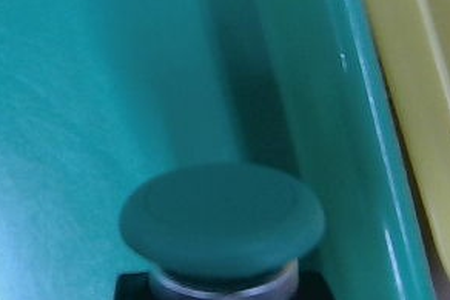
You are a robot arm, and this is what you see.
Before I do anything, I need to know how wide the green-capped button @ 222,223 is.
Somewhere near 4.0 cm.
